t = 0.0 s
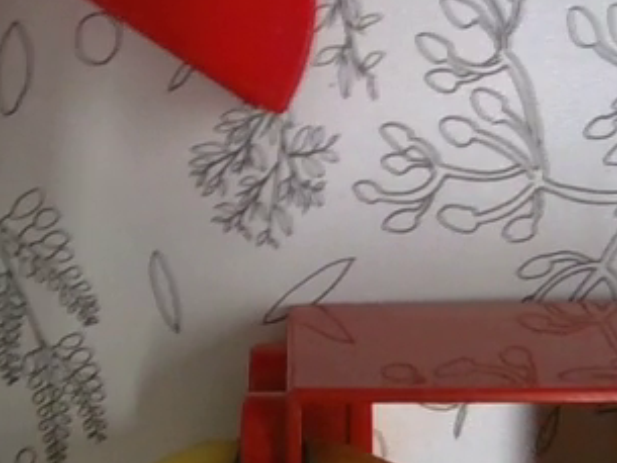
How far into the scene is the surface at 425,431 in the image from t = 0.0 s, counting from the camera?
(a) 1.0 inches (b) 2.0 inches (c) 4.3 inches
c
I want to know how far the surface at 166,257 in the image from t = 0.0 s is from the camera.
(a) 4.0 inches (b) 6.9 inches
a
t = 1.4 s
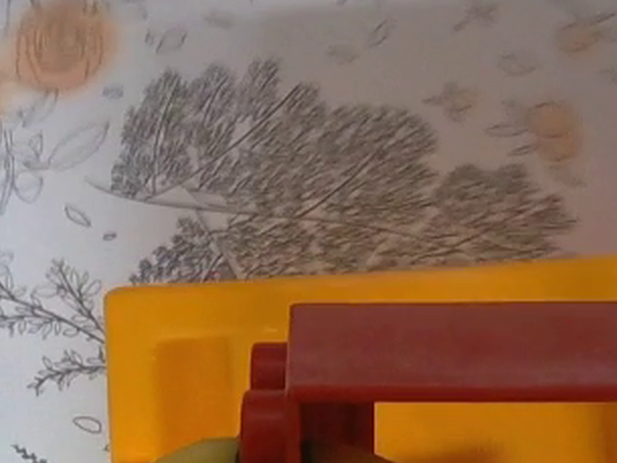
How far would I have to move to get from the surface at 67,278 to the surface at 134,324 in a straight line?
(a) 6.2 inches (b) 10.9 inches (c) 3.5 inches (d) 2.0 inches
c
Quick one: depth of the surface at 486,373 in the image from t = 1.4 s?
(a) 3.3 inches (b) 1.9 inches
a
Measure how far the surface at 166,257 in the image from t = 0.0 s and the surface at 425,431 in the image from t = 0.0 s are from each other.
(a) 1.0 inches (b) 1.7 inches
b
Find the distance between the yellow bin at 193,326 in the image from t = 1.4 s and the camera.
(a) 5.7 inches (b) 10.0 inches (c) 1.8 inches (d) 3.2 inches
a
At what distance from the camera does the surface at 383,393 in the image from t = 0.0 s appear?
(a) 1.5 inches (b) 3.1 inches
b
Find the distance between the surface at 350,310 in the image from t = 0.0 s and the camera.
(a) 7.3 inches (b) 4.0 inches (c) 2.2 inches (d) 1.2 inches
b
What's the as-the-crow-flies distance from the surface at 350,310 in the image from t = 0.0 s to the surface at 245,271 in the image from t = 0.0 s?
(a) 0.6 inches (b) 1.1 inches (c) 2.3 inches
a
